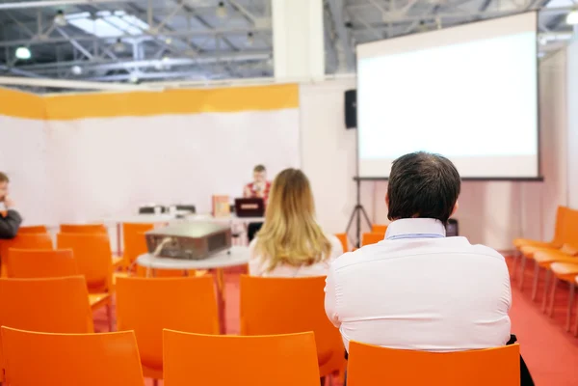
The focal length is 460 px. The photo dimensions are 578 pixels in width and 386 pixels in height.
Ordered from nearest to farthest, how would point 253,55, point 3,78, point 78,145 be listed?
point 3,78
point 78,145
point 253,55

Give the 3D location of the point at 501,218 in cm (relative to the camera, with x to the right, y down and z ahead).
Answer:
(286, 34, 624)

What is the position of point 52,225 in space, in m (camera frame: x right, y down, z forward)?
(-3.78, 0.52, 7.40)

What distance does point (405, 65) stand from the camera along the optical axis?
18.4 ft

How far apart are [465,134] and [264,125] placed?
9.67 feet

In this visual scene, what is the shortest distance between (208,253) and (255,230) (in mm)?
3214

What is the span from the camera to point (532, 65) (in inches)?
185

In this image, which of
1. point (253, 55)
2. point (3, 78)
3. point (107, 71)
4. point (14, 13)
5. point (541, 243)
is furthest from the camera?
point (107, 71)

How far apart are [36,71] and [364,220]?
442 inches

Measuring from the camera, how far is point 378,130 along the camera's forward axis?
5.95 m

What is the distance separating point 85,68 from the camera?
12.6 metres

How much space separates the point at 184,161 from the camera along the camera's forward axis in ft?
23.6

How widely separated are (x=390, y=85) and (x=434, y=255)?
4.87 metres

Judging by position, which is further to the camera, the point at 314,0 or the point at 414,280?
the point at 314,0

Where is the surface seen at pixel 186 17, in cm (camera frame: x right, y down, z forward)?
(-226, -384, 1020)

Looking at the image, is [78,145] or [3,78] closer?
[3,78]

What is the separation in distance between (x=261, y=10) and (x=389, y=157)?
587 centimetres

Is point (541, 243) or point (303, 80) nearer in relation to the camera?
point (541, 243)

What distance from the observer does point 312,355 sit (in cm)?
129

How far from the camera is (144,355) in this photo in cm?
209

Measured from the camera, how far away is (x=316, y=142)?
688 centimetres

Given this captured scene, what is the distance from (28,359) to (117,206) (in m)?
6.28

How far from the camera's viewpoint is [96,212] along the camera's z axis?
24.6 feet
